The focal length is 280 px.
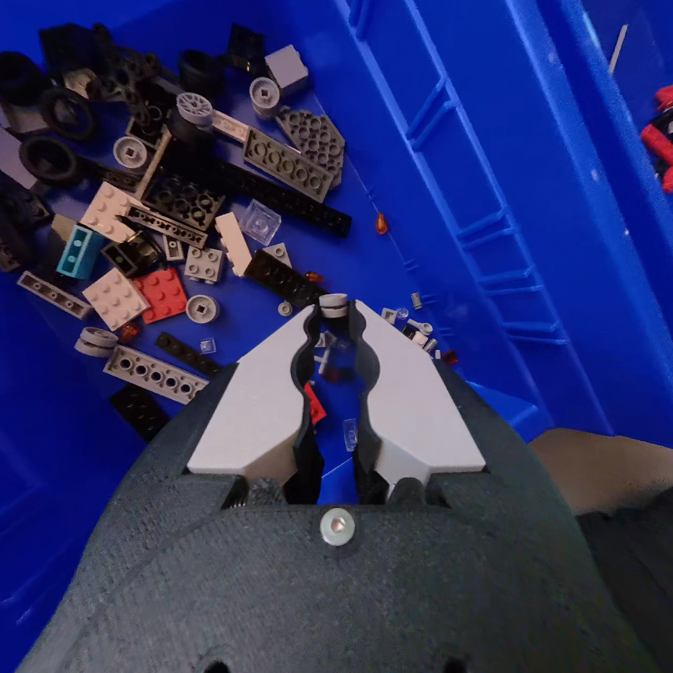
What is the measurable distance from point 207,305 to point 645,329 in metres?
0.172

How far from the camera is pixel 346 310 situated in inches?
5.51

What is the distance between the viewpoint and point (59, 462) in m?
0.115

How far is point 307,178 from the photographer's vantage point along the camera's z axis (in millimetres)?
153

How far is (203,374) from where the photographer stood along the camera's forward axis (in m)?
0.158

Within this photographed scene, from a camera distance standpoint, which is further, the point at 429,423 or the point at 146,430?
the point at 146,430

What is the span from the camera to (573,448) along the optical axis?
0.664 feet

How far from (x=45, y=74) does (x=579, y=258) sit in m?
0.237

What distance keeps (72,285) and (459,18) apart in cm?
19.5

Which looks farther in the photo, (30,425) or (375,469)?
(30,425)

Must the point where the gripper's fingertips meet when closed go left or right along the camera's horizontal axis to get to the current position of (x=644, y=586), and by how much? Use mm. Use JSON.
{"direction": "right", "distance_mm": 167}

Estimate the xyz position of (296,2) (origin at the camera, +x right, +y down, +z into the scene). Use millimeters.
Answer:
(-18, -154, 130)

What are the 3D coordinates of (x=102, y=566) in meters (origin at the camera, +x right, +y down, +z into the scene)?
(-0.041, 0.040, 0.049)

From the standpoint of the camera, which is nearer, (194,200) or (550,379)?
(550,379)

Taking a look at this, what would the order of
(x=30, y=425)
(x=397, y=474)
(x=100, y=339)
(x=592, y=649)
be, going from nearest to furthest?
1. (x=592, y=649)
2. (x=397, y=474)
3. (x=30, y=425)
4. (x=100, y=339)

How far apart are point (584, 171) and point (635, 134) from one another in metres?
0.022

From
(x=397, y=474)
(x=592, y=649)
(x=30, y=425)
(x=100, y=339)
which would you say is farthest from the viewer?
(x=100, y=339)

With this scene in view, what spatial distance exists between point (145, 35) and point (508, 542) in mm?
247

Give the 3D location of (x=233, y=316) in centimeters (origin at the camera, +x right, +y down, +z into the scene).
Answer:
(-5.8, -1.1, 15.9)

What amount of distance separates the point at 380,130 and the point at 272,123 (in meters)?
0.067

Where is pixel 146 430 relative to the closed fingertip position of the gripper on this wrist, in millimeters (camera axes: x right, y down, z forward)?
(-103, 67, 0)

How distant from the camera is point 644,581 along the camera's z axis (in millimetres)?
155

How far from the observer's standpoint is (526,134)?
0.265 ft

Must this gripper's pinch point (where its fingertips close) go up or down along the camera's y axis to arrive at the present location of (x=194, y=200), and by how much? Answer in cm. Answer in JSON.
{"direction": "up", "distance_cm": 5.4}

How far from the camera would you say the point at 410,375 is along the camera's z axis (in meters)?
0.089

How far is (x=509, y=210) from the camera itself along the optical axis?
97 millimetres

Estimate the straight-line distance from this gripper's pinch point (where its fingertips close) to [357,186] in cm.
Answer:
7.3
